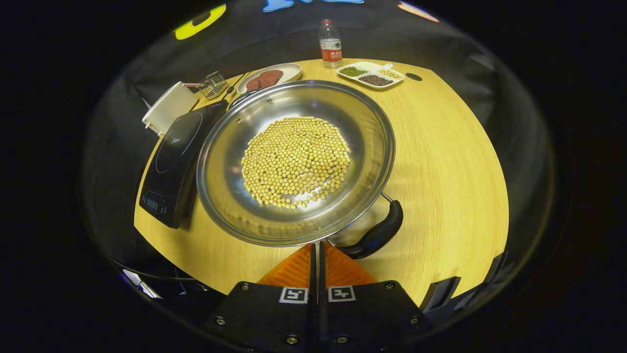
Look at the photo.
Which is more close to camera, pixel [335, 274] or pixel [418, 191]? pixel [335, 274]
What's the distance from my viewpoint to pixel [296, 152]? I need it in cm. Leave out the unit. 22.4
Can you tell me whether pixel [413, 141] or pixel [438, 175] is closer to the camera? pixel [438, 175]
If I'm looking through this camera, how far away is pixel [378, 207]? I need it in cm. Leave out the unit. 19.6
